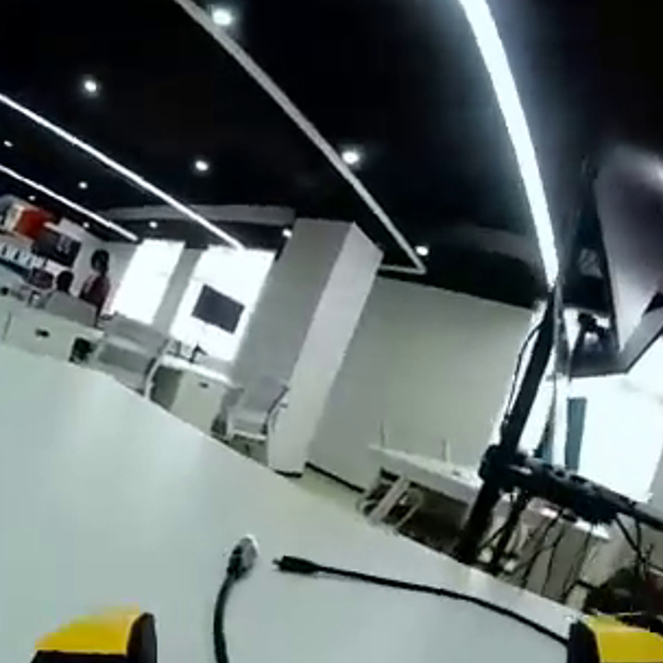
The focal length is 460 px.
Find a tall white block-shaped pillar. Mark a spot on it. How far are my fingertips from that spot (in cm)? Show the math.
Where the fingertips would meet: pixel (344, 577), depth ≈ 12.4 cm
Tall white block-shaped pillar: pixel (321, 280), depth ≈ 426.9 cm
Forward = object depth - fingertip depth = 426.9 - 12.4 = 414.5 cm
Right of the fingertips ≈ -30.2 cm
Down from the fingertips ≈ -118.9 cm
Straight-line distance = √(forward² + right² + down²) = √(414.5² + (-30.2)² + (-118.9)²) = 432.3 cm
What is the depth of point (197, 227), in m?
5.751
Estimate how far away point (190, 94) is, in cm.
315.4
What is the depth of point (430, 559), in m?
0.504
